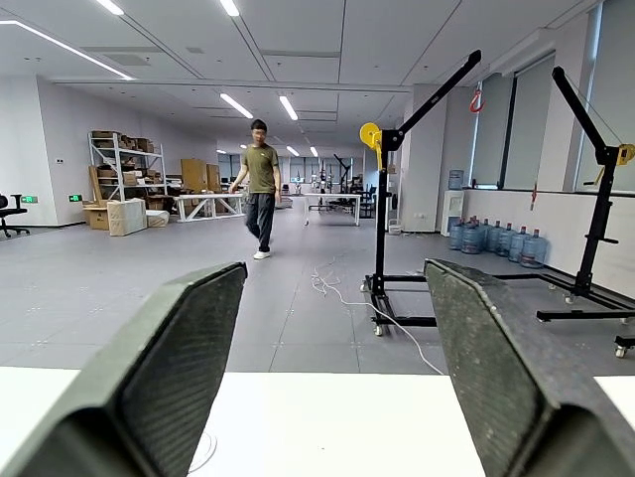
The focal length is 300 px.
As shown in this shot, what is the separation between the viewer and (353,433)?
0.340 meters

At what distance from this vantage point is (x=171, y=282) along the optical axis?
7.2 cm

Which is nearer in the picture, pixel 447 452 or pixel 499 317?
pixel 499 317

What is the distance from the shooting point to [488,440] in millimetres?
66

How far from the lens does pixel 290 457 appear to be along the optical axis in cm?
30.9

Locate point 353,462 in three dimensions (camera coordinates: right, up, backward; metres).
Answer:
(0.023, -0.213, -0.306)

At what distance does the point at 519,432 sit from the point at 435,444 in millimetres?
332

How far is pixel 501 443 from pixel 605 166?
2549 mm

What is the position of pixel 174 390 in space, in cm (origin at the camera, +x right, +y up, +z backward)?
(-3.3, -2.9, -6.3)

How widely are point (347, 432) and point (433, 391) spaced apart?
141mm

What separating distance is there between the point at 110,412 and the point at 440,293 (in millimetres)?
81

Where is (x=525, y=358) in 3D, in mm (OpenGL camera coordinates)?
(36, -19, -55)

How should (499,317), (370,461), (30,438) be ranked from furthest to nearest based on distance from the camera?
(370,461)
(499,317)
(30,438)

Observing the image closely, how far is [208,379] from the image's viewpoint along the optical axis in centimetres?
7.7

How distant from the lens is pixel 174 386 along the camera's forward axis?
63mm

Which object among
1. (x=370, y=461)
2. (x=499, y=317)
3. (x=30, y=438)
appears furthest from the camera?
(x=370, y=461)

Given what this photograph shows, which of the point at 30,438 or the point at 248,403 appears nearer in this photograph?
the point at 30,438

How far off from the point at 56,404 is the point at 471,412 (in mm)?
83

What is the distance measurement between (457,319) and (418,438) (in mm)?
325

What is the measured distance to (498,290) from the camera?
69 millimetres

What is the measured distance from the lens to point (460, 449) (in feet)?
1.056

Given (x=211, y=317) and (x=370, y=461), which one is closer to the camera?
(x=211, y=317)

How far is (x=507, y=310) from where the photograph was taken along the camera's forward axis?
0.064 metres
